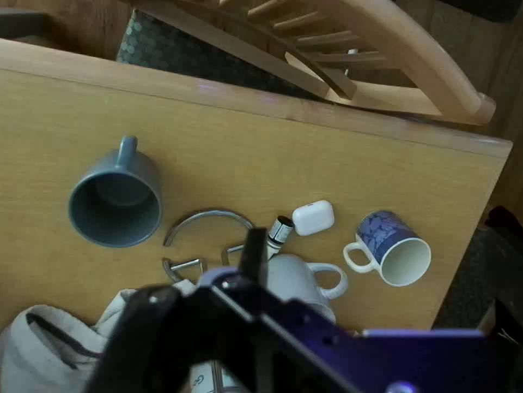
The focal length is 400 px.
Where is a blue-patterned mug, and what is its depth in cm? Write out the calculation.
Location: (385, 243)
Edges: (356, 230), (424, 273)
Apparent size = sqrt((424 - 356)^2 + (273 - 230)^2) = 80 px
True size: about 11.5 cm
Distance from the camera = focal length * true size / apparent size = 400 * 11.5 / 80 = 57.5 cm
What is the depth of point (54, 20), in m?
1.06
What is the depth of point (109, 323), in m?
0.55
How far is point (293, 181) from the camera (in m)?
0.55
